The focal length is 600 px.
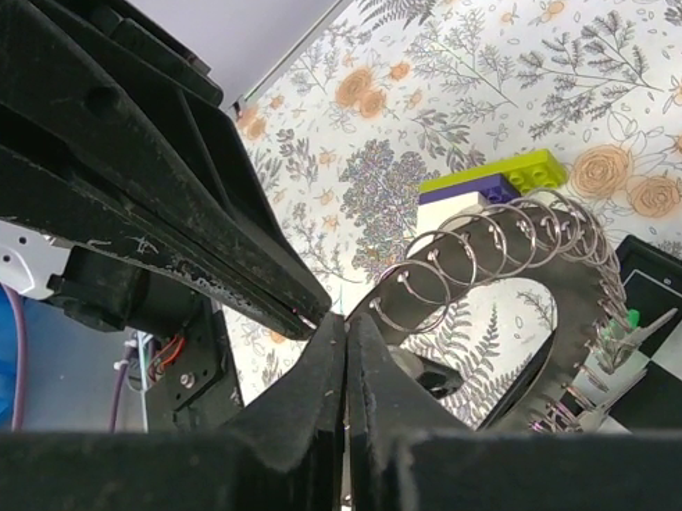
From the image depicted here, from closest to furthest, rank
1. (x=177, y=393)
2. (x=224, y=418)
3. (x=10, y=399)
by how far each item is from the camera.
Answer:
(x=224, y=418) → (x=177, y=393) → (x=10, y=399)

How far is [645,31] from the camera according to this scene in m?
0.40

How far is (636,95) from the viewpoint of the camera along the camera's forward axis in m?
0.39

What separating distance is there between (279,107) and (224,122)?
0.48 metres

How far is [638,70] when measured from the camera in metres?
0.39

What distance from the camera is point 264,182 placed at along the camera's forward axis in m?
0.63

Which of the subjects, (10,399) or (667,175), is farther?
(10,399)

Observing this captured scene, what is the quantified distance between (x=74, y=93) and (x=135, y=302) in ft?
1.47

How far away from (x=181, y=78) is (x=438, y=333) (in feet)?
0.92

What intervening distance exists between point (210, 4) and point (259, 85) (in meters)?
0.11

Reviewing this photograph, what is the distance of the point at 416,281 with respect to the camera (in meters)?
0.17

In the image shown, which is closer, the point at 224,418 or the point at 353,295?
the point at 353,295

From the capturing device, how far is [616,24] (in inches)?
16.33

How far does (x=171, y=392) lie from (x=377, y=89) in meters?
0.35

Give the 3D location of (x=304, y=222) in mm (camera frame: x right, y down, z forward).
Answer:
(-33, -30, 556)

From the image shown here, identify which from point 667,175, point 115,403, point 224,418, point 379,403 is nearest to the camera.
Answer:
point 379,403

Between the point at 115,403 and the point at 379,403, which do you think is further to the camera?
the point at 115,403

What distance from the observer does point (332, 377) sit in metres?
0.10

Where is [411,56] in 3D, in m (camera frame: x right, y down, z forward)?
(0.065, -0.183, 0.548)

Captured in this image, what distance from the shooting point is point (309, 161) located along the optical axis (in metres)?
0.59

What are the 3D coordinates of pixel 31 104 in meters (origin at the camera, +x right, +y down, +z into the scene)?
(-0.068, -0.033, 0.132)

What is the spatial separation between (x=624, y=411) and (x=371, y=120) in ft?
1.12

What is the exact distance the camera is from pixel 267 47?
775 mm
